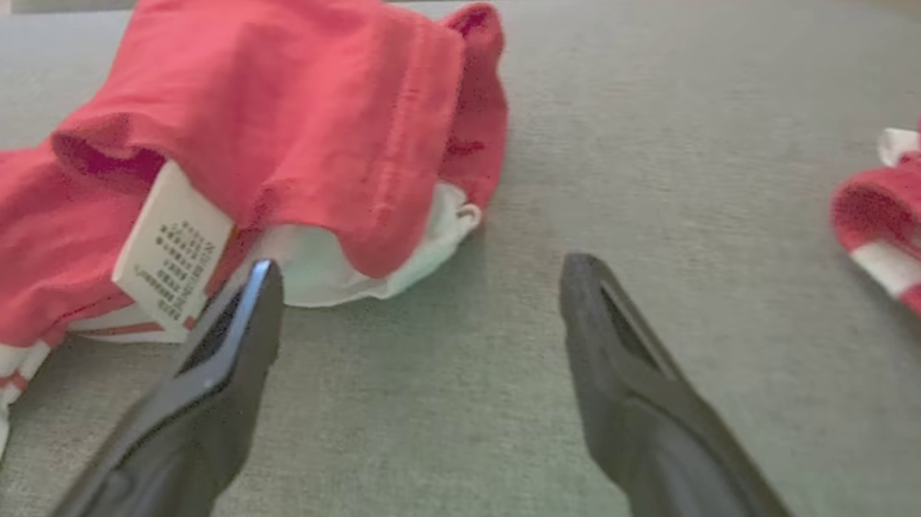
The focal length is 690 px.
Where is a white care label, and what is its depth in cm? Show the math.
Position in the image: (181, 233)
Edges: (146, 313), (201, 196)
Size in the image = sqrt((201 - 146)^2 + (313 - 196)^2) = 129 px
True size: about 3.1 cm
Depth = focal length * true size / size in the image = 690 * 3.1 / 129 = 16.6 cm
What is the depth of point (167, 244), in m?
0.159
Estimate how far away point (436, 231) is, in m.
0.199
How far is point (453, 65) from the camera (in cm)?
20.0
